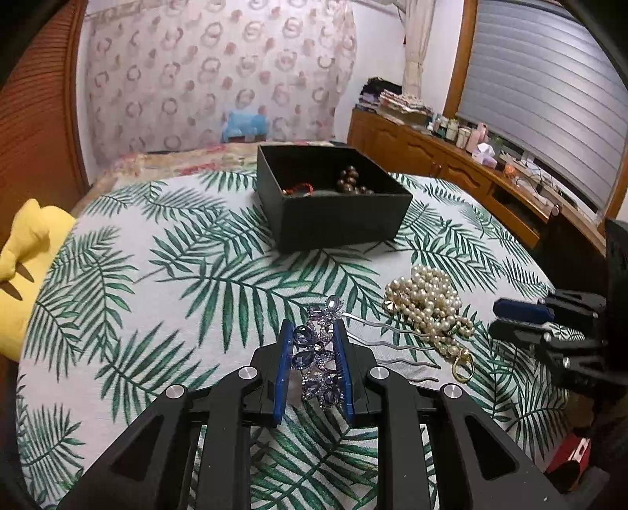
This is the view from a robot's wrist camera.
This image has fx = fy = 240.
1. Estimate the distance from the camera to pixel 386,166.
67.6 inches.
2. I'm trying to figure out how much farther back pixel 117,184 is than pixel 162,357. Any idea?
25.1 inches.
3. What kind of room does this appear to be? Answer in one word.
Bedroom
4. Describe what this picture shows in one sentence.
A black two-jawed gripper holds a sparkling beaded ornament over a leaf-patterned cloth, with a pearly beaded ornament and an open black box beyond it.
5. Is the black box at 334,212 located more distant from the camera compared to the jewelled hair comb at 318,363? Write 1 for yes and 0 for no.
1
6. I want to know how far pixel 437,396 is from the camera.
2.7 inches.
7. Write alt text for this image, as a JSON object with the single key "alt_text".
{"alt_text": "Robot gripper with blue-lined jaws around a crystal-like ornament, in front of a pearl-beaded piece and an open black box on a green leaf-print cloth."}
